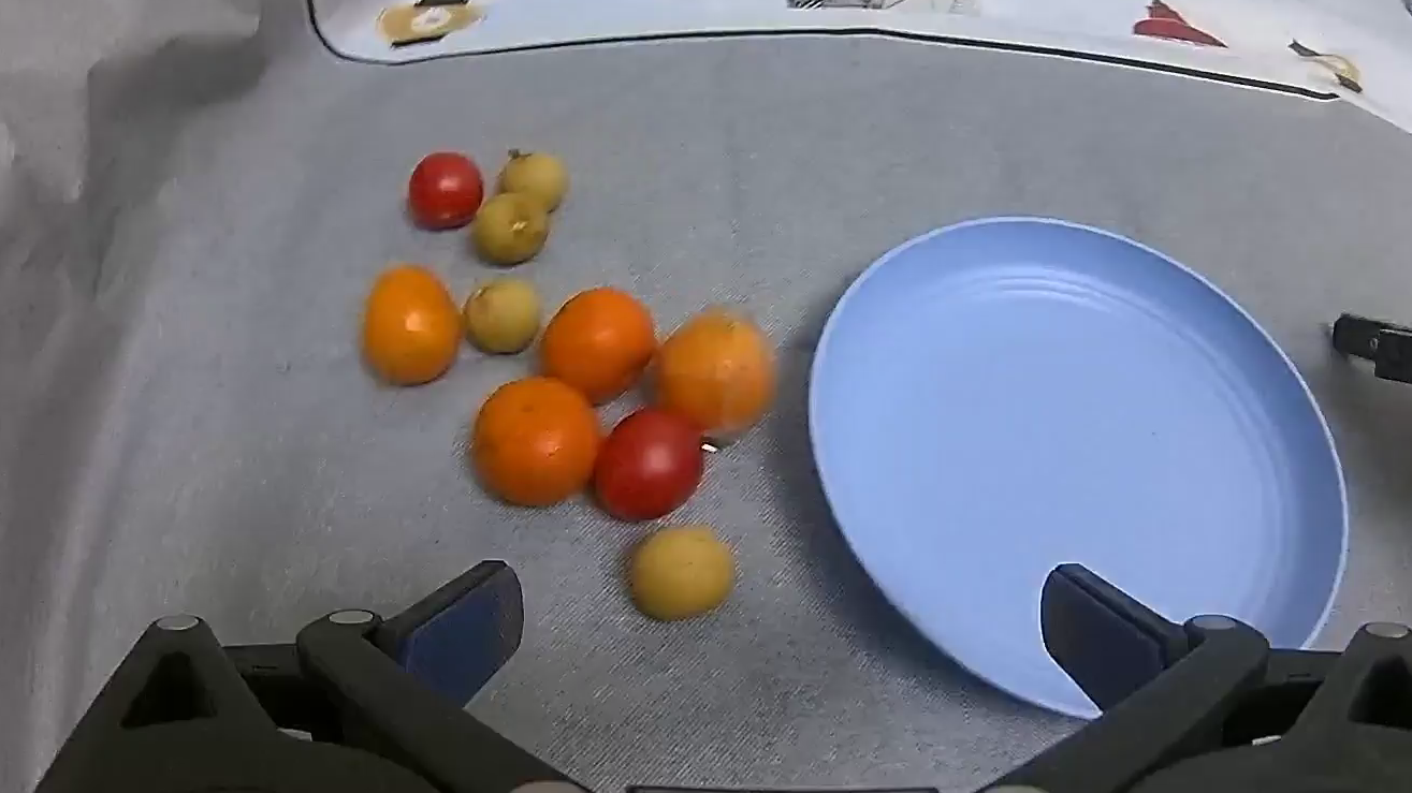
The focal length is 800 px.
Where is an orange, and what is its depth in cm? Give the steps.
Pixel: (537, 427)
Opposite edges: (525, 504), (546, 377)
Size in the image = √((546 - 525)² + (504 - 377)²) = 129 px
Physical size ≈ 3.8 cm
Distance from the camera = focal length × physical size / size in the image = 800 × 3.8 / 129 = 23.6 cm
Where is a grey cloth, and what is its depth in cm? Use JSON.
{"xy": [173, 180], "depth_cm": 25.6}
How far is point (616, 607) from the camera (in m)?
0.221
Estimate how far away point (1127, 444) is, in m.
0.271
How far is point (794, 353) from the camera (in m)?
0.285
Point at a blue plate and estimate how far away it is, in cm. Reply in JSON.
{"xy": [1032, 393], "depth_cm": 27.9}
